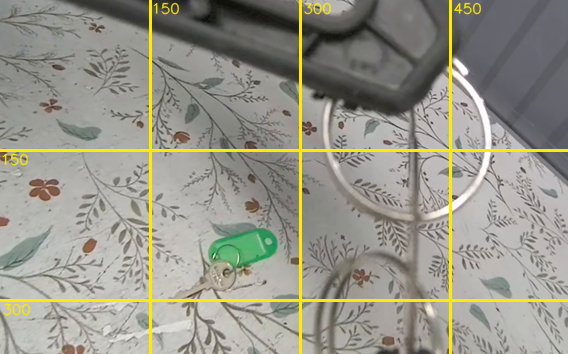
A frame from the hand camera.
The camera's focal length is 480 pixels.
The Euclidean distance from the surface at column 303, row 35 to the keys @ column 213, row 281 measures 11 in.
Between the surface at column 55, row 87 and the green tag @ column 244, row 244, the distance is 7 in.
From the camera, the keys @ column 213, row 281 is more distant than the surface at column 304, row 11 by 11 in.
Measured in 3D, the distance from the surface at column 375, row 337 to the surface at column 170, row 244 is 6 in.
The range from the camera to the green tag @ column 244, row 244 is 14 in.
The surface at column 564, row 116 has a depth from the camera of 21 in.
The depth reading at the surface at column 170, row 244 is 14 in.
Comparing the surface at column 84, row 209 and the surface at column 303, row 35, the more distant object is the surface at column 84, row 209.
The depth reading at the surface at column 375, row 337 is 14 in.
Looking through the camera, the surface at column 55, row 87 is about 16 in away.
